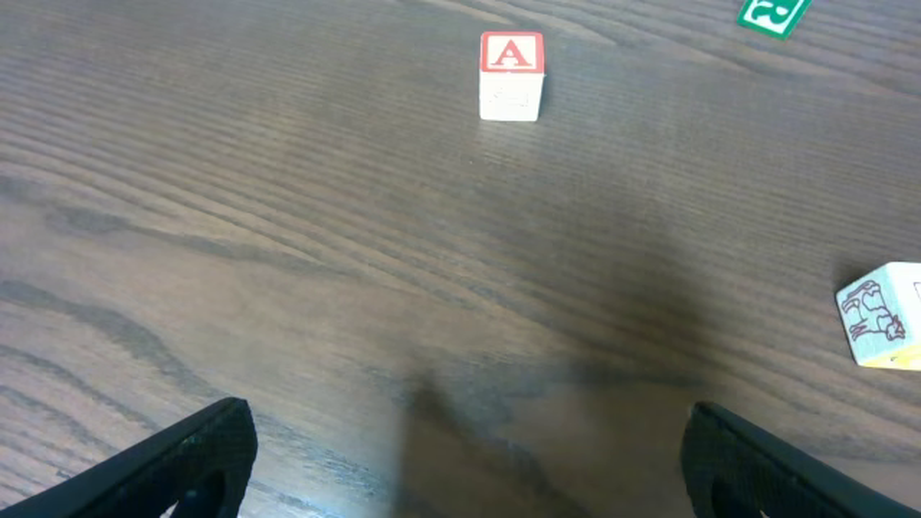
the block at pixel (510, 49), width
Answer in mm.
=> 29 mm
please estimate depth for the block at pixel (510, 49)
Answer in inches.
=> 8.7 in
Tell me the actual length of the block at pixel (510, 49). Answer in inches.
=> 1.6 in
